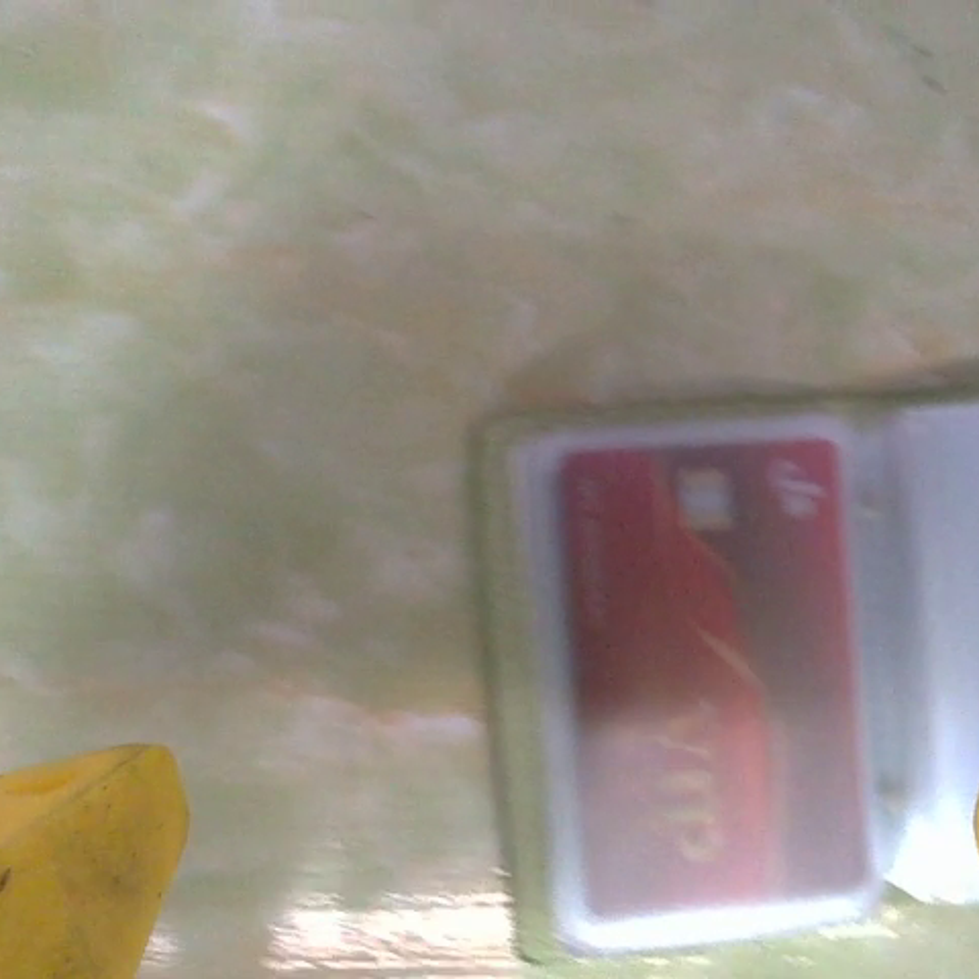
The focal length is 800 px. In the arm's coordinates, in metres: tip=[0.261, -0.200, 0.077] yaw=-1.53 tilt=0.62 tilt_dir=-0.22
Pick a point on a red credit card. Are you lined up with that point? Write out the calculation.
Red credit card: pixel (706, 602)
Going straight down, the gripper lands at: (526, 672)
Offset right in the image ≈ 0.034 m
Offset up in the image ≈ 0.013 m
Image right, in the arm's axes = (cos(yaw), sin(yaw)) = (cos(-1.53), sin(-1.53)) = (0.041, -0.999)
Image up, in the arm's axes = (-sin(yaw), cos(yaw)) = (0.999, 0.041)
Move = offset right × image right + offset up × image up = 0.034 × (0.041, -0.999) + 0.013 × (0.999, 0.041) = (0.014, -0.033) m
Goal = tip + move = (0.261, -0.200) + (0.014, -0.033) = (0.275, -0.233) m
Length of the move = √(0.014² + (-0.033)²) = 0.036 m
Lined up (within 0.02 m)? 0.036 ≥ 0.02, so no
